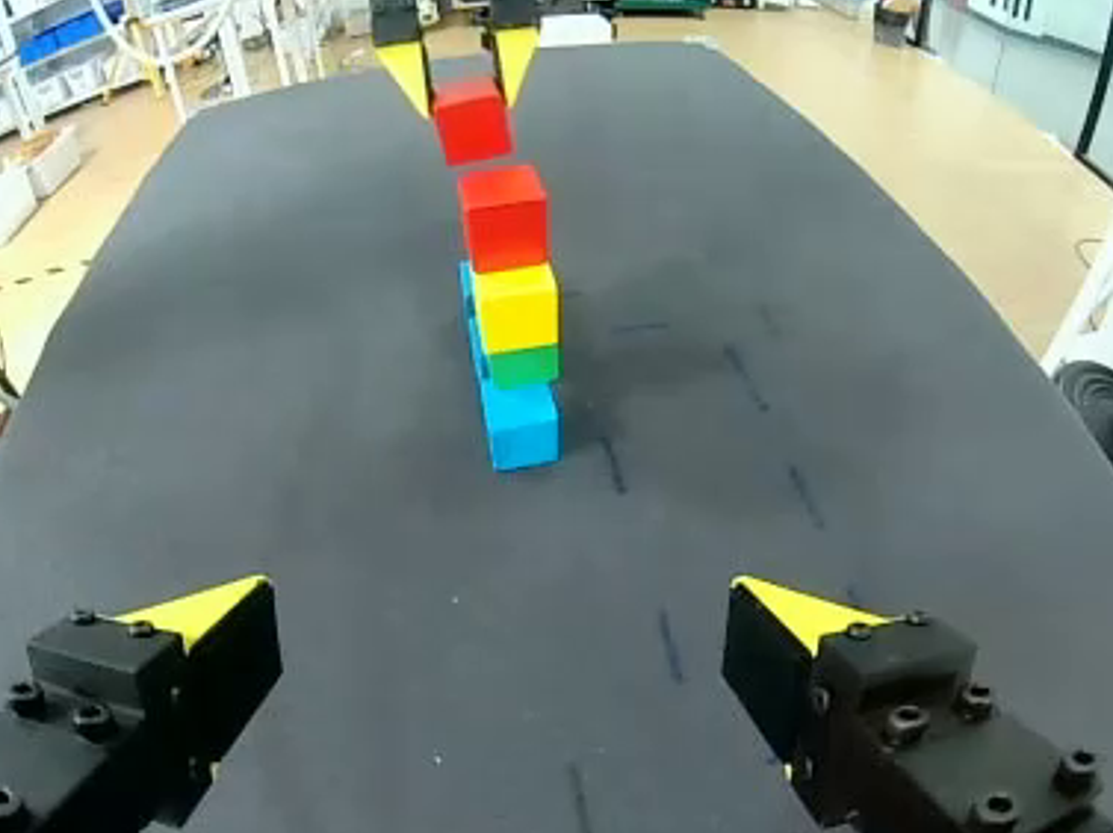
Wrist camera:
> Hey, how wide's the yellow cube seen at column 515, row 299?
Around 29 mm
